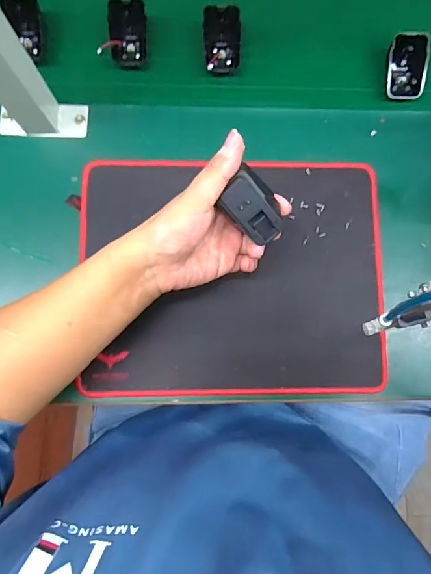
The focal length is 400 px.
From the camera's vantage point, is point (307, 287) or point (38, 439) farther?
point (38, 439)

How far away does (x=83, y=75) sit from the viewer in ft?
1.739

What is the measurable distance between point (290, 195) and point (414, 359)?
0.777ft

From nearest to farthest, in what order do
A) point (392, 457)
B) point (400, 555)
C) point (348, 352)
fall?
point (400, 555), point (348, 352), point (392, 457)

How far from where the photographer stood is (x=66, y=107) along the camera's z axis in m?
0.482

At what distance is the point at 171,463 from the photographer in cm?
34.0

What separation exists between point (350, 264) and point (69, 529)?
1.213 feet

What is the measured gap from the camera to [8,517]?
264 mm

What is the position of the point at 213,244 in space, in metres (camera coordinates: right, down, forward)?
(-0.001, -0.040, 0.377)

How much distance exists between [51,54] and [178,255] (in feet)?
1.137

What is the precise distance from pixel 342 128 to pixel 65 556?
1.609ft

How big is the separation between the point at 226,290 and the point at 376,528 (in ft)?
0.860

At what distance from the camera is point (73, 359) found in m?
0.362

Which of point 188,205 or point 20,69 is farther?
point 20,69

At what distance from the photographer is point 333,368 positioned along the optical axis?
1.460ft

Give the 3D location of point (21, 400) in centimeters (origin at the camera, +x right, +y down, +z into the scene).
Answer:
(-16.8, 9.9, 35.2)

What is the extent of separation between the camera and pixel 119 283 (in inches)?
13.45

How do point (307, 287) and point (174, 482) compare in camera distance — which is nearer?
point (174, 482)

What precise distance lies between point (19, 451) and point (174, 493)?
2.126 feet

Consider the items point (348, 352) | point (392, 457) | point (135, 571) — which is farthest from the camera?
point (392, 457)

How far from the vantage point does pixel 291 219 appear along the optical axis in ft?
1.533

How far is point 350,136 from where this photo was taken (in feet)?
1.593

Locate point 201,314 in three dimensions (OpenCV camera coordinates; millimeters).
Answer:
(-15, 31, 447)
